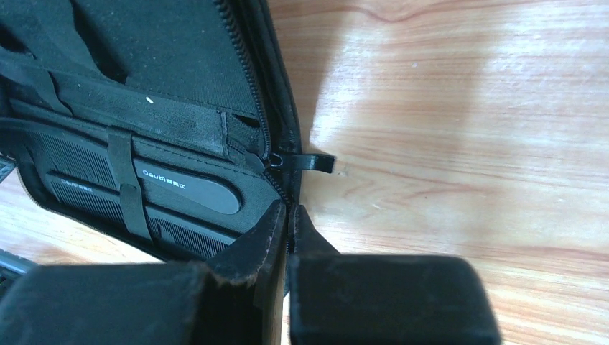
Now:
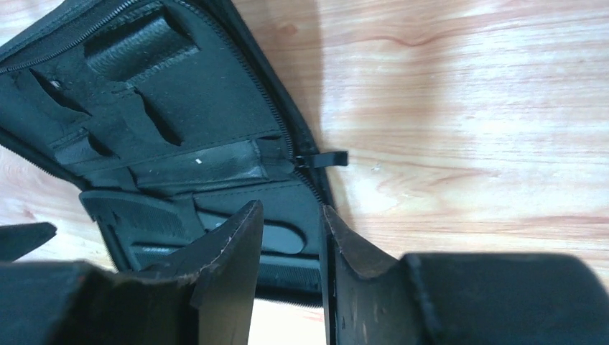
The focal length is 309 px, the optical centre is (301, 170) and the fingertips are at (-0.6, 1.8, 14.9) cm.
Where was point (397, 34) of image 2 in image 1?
[372, 5]
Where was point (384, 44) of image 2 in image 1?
[358, 18]
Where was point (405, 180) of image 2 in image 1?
[376, 190]
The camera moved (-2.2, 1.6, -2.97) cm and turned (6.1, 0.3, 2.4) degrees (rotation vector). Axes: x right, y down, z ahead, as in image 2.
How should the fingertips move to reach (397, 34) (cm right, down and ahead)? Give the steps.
Match in image 1: (372, 5)
Lens distortion: small
With the camera's turn undone = (372, 5) rotated by (-6.1, -0.3, -2.4) degrees = (361, 43)
Parallax in x = 361 - 397 = -36 px
Pixels from centre = 361 - 301 = 60 px
Depth = (focal length · move right - pixels from centre · move ahead) / parallax = (309 · (-2.2) - 60 · (-2.97)) / (-36) = (-679.8 - (-178.2)) / (-36) = -501.6 / (-36) = 13.9 cm
Right of the camera = (x - centre x) · depth / focal length = (397 - 301) · 13.9 / 309 = 4.3 cm
Down from the camera = (y - centre y) · depth / focal length = (34 - 170) · 13.9 / 309 = -6.1 cm
From the fingertips = (right, down, depth) - fingertips = (4.3, -6.1, 13.9) - (-0.6, 1.8, 14.9) = (4.9, -7.9, -1.0) cm
If I closed now, would that point be between the fingertips? no
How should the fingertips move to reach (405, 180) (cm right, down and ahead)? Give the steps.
Match in image 1: (376, 190)
Lens distortion: small
With the camera's turn undone = (376, 190) rotated by (-6.1, -0.3, -2.4) degrees = (377, 220)
Parallax in y = 220 - 180 = 40 px
Pixels from centre = 220 - 170 = 50 px
Depth = (focal length · move down - pixels from centre · move ahead) / parallax = (309 · 1.6 - 50 · (-2.97)) / 40 = (494.4 - (-148.5)) / 40 = 642.9 / 40 = 16.1 cm
Right of the camera = (x - centre x) · depth / focal length = (405 - 301) · 16.1 / 309 = 5.4 cm
Down from the camera = (y - centre y) · depth / focal length = (180 - 170) · 16.1 / 309 = 0.5 cm
From the fingertips = (right, down, depth) - fingertips = (5.4, 0.5, 16.1) - (-0.6, 1.8, 14.9) = (6.0, -1.3, 1.2) cm
If I closed now, would that point be between the fingertips? no
